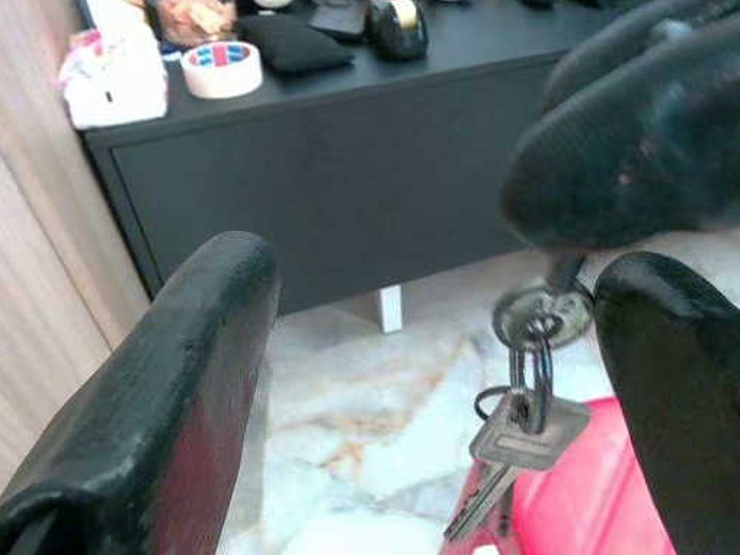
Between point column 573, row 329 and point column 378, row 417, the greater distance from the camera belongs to point column 378, row 417.
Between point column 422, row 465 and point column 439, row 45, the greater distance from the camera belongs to point column 422, row 465.
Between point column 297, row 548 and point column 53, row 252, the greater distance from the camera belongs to point column 297, row 548.
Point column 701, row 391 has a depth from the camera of 0.070 m.
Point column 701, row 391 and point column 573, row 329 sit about 0.036 m from each other.
